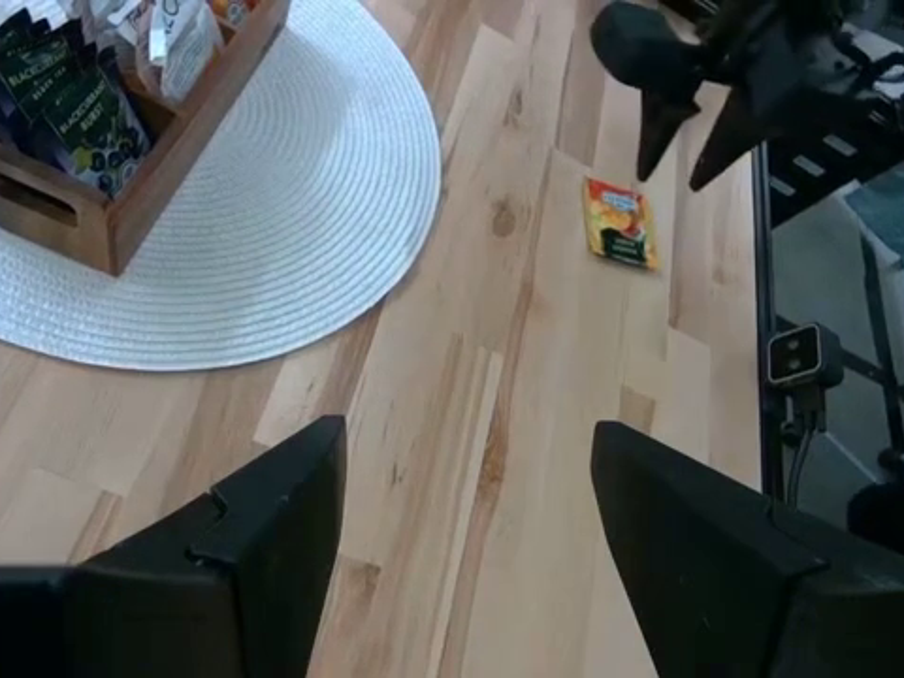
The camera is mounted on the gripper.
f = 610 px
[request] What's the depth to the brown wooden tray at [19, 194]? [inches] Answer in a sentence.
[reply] The picture puts the brown wooden tray at a depth of 11.3 in.
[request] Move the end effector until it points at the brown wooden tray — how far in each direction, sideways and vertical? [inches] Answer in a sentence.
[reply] You point straight at the brown wooden tray after moving 8.0 in left and 1.0 in up.
